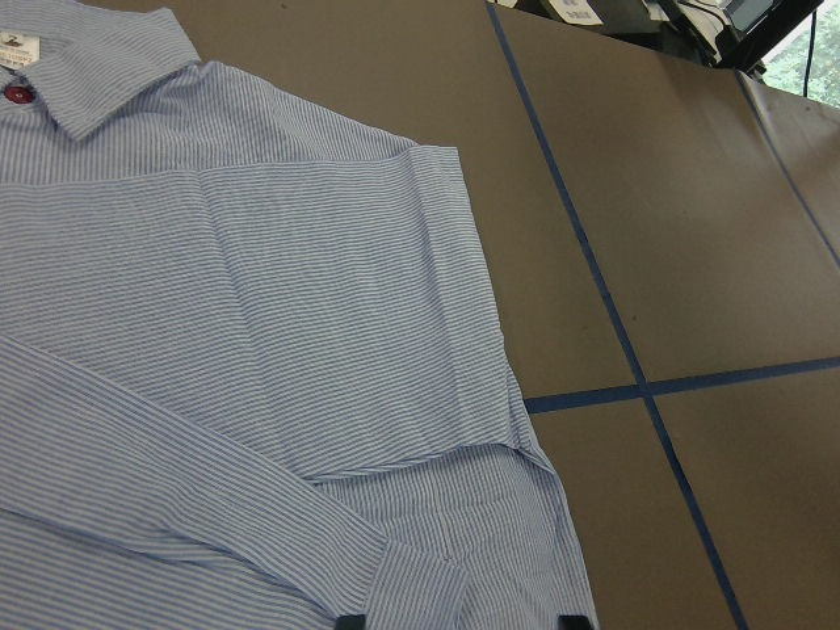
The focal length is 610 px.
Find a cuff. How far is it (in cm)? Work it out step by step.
Location: (418, 587)
Endpoints: (373, 583), (461, 605)
Apparent span = sqrt((461 - 373)**2 + (605 - 583)**2) = 91 px
Real span ~ 4.5 cm
Depth = focal length * real span / apparent span = 610 * 4.5 / 91 = 30.2 cm
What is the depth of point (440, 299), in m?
0.384
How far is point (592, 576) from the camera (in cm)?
34.5
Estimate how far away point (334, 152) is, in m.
0.405
